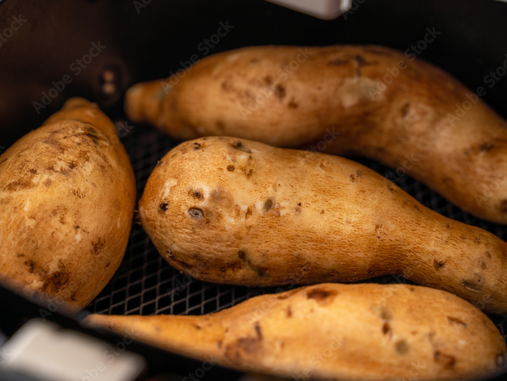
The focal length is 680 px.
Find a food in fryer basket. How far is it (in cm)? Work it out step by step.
Pixel: (52, 209)
Endpoints: (5, 282), (108, 119)
Size in the image = √((108 − 5)² + (282 − 119)²) = 193 px
True size ≈ 8.5 cm
Distance from the camera = focal length × true size / size in the image = 680 × 8.5 / 193 = 29.9 cm
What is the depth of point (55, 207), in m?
0.29
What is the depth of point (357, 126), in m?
0.35
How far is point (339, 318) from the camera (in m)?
0.27
